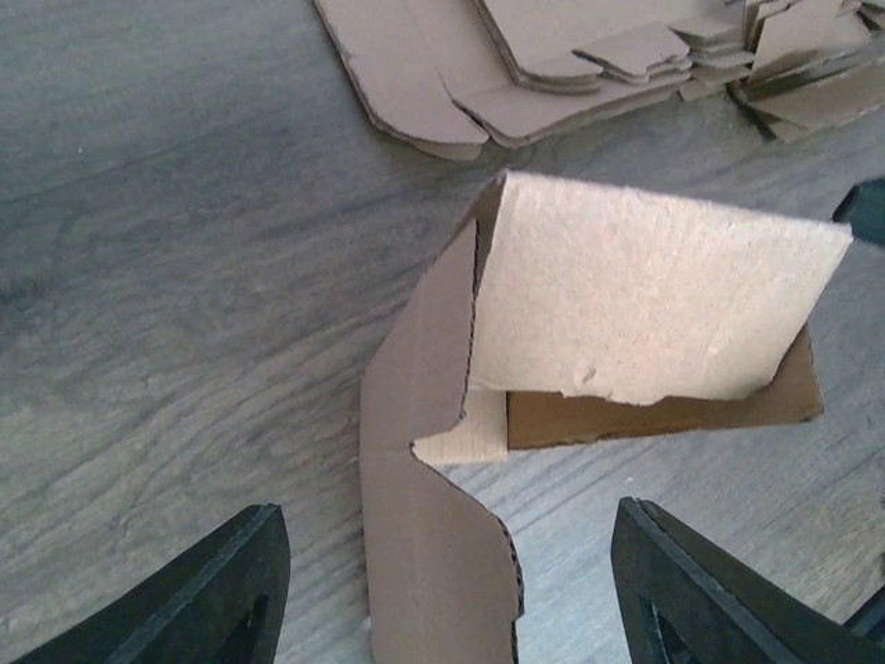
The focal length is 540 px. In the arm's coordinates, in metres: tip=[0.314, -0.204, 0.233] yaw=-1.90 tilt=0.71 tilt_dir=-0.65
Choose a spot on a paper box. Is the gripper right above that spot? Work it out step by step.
Paper box: pixel (575, 303)
Where the gripper would land: (348, 488)
Error right in the image: about 0.030 m
Error up in the image: about 0.045 m
Image right, in the arm's axes = (cos(yaw), sin(yaw)) = (cos(-1.90), sin(-1.90)) = (-0.323, -0.946)
Image up, in the arm's axes = (-sin(yaw), cos(yaw)) = (0.946, -0.323)
Move = error right * image right + error up * image up = 0.030 * (-0.323, -0.946) + 0.045 * (0.946, -0.323) = (0.033, -0.043) m
Target = tip + move = (0.314, -0.204) + (0.033, -0.043) = (0.347, -0.247) m
Distance to move = sqrt(0.033^2 + (-0.043)^2) = 0.054 m
Lined up (within 0.02 m)? 0.054 >= 0.02, so no
